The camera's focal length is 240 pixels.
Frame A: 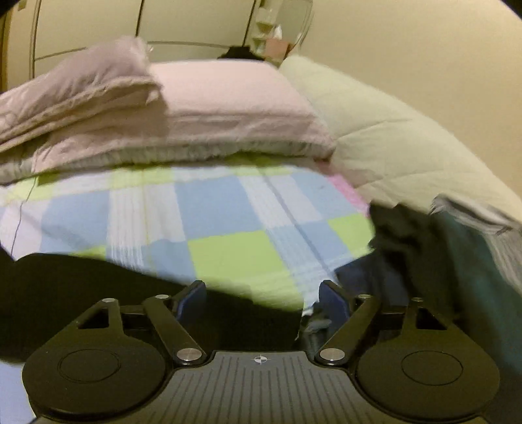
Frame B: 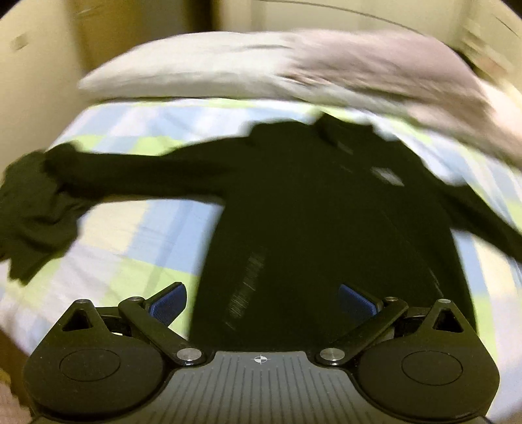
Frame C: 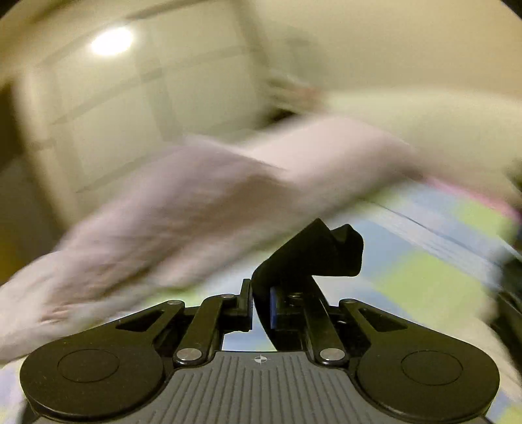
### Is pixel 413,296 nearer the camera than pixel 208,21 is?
Yes

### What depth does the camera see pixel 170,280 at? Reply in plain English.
Its depth is about 19.7 in.

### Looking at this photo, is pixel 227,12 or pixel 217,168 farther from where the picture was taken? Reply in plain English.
Pixel 227,12 is more distant.

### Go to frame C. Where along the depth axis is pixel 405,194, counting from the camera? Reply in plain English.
Its depth is about 19.9 in.

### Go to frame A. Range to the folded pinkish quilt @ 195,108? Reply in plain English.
Roughly 18.9 in.

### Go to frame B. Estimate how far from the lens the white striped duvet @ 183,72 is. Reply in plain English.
24.4 in from the camera.

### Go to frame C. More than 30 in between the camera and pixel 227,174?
No

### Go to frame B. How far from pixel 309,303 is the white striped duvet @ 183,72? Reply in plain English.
Just about 28.2 in.

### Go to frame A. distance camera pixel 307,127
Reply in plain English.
Close to 22.7 in.

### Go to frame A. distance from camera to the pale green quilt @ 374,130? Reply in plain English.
About 20.7 in.

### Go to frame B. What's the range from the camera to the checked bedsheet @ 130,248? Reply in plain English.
14.0 in.

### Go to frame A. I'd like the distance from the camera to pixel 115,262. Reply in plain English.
Depth: 11.9 in.

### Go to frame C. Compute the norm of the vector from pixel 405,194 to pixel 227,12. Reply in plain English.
Around 61.8 in.

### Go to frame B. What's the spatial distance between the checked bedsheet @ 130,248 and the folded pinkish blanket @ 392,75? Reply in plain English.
Approximately 32.1 in.

